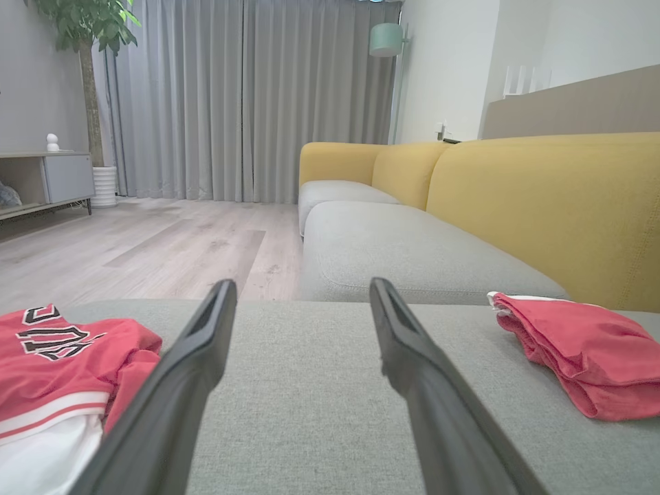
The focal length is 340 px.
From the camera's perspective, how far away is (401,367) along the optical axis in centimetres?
7.7

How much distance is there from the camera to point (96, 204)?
9.294 ft

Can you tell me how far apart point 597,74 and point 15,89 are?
11.213 ft

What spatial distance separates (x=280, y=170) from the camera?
3.70m

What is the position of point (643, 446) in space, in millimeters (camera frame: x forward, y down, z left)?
(263, 156, -246)

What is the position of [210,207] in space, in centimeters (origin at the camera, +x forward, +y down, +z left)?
(322.8, -39.5, 117.5)

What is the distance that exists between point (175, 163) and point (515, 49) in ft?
10.34

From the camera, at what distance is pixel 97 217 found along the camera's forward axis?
2.50m

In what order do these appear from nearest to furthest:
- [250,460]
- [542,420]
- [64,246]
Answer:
[250,460]
[542,420]
[64,246]

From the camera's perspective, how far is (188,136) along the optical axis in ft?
11.50

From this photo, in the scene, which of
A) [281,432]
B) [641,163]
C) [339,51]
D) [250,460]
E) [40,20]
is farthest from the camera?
[339,51]

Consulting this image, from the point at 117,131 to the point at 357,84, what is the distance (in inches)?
101.28

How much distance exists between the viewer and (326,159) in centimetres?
291.6

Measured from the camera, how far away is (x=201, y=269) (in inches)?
63.82

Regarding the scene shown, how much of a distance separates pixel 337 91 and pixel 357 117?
1.097 feet

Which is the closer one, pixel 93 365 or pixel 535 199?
pixel 93 365

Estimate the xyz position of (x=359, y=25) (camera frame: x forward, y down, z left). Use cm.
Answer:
(343.6, -220.9, -28.6)

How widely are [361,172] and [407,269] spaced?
2.27 meters

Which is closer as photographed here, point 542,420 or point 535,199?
point 542,420

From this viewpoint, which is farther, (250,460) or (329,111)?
(329,111)

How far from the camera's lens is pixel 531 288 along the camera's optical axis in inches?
28.62

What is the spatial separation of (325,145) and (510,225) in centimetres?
212.7

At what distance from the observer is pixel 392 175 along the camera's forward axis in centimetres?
230.0
